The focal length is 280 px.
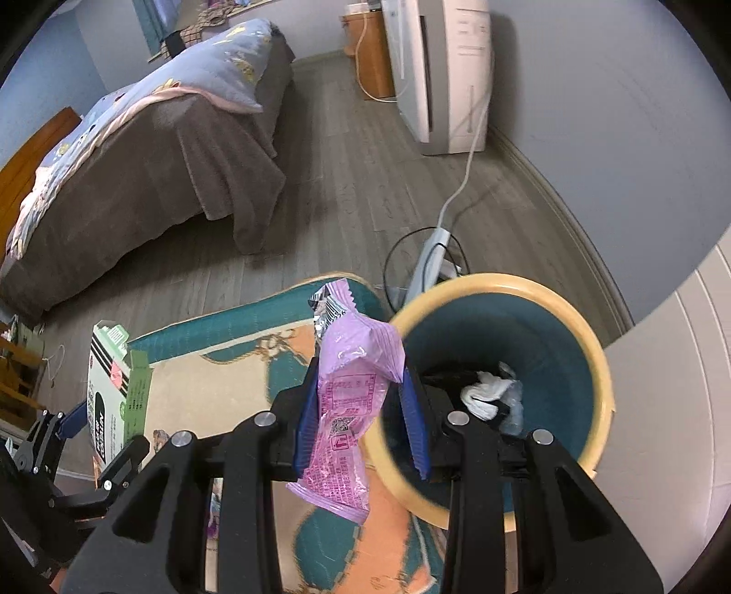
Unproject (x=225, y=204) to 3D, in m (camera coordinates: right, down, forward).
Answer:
(-0.333, -0.232, 0.602)

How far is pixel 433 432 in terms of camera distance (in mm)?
72

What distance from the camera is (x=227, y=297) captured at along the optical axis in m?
0.67

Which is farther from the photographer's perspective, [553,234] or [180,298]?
[180,298]

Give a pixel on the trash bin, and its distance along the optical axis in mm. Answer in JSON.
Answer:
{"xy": [590, 347], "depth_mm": 222}

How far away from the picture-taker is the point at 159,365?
0.33m

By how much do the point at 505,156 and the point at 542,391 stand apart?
2.562 feet

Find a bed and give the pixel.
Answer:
(137, 151)

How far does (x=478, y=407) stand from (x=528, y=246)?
0.46m

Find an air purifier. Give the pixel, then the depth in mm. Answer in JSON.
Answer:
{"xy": [439, 69], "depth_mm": 568}

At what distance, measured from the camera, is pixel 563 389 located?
0.872 ft

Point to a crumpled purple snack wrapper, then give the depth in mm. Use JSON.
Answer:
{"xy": [350, 407], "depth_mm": 112}

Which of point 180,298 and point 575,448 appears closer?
point 575,448

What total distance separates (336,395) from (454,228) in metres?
0.65

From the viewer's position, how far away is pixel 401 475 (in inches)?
8.01

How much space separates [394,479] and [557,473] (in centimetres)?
18.4

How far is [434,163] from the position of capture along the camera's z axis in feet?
2.67

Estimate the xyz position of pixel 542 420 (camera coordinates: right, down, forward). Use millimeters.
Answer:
(250, 167, 303)

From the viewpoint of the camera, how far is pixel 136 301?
2.440 feet

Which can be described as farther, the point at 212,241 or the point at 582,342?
the point at 212,241

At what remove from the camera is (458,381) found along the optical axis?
1.275 ft
